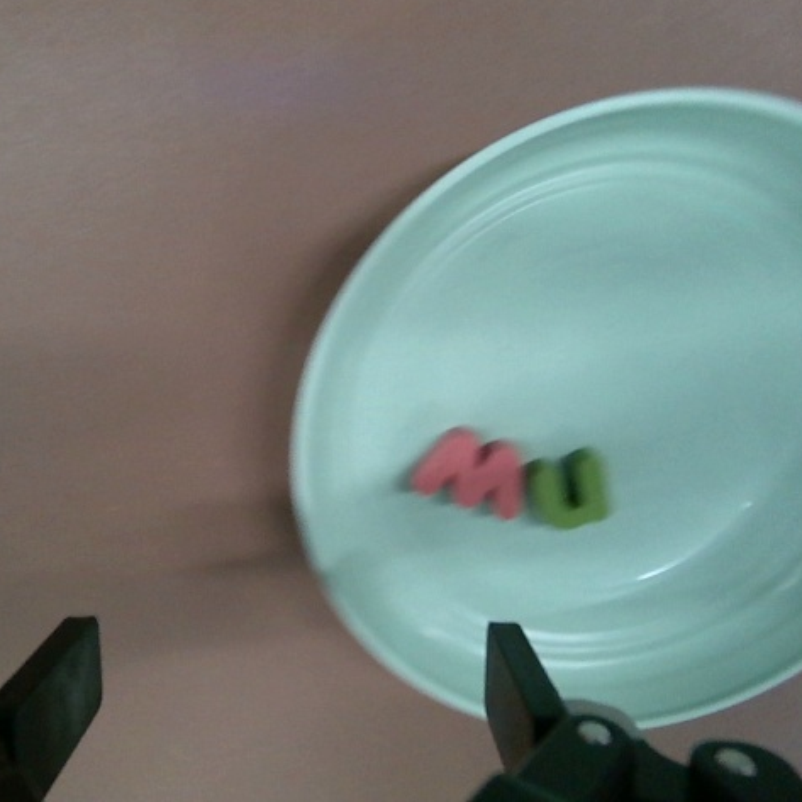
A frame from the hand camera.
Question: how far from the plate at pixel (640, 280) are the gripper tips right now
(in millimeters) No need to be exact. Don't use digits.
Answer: One hundred forty millimetres.

